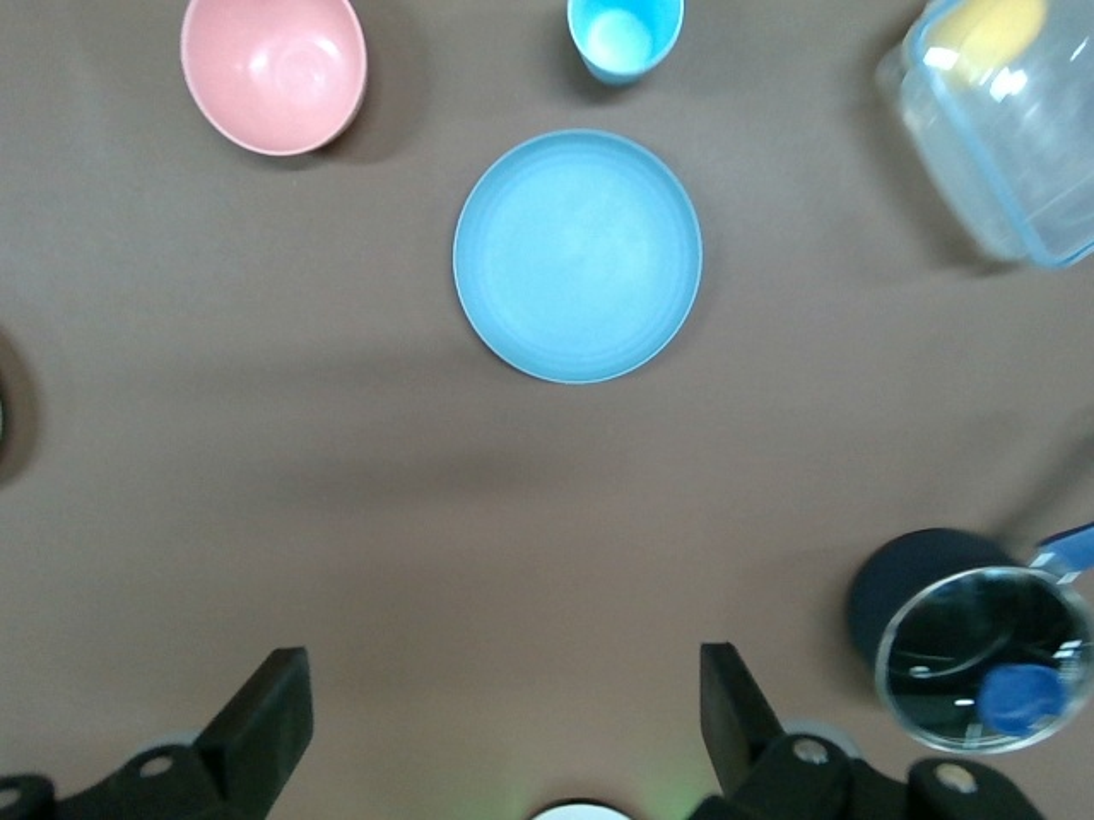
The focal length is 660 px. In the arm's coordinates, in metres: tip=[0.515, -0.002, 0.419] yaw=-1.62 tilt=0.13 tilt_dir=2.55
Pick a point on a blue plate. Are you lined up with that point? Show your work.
Blue plate: at (578, 255)
Going straight down, the gripper lands at: (566, 373)
Offset right in the image ≈ 0.010 m
Offset up in the image ≈ 0.099 m
Image right, in the arm's axes = (cos(yaw), sin(yaw)) = (cos(-1.62), sin(-1.62)) = (-0.049, -0.999)
Image up, in the arm's axes = (-sin(yaw), cos(yaw)) = (0.999, -0.049)
Move = offset right × image right + offset up × image up = 0.010 × (-0.049, -0.999) + 0.099 × (0.999, -0.049) = (0.098, -0.015) m
Target = tip + move = (0.515, -0.002) + (0.098, -0.015) = (0.613, -0.017) m
Length of the move = √(0.098² + (-0.015)²) = 0.099 m
Lined up (within 0.02 m)? 0.099 ≥ 0.02, so no
